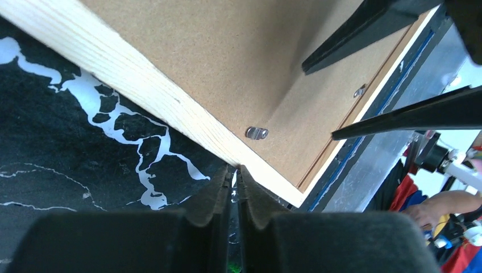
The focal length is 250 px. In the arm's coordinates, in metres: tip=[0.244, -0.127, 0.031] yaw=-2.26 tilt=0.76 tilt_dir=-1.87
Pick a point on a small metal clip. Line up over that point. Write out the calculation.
Small metal clip: pixel (256, 133)
Where the gripper would land: (215, 154)
Gap right in the image ~ 0.025 m
Gap up in the image ~ 0.011 m
Image right, in the arm's axes = (cos(yaw), sin(yaw)) = (cos(-2.26), sin(-2.26)) = (-0.636, -0.772)
Image up, in the arm's axes = (-sin(yaw), cos(yaw)) = (0.772, -0.636)
Move = gap right * image right + gap up * image up = 0.025 * (-0.636, -0.772) + 0.011 * (0.772, -0.636) = (-0.007, -0.026) m
Goal = tip + move = (0.244, -0.127) + (-0.007, -0.026) = (0.237, -0.153) m
Length of the move = sqrt((-0.007)**2 + (-0.026)**2) = 0.027 m
Lined up to begin with (within 0.02 m)? 0.027 >= 0.02, so no
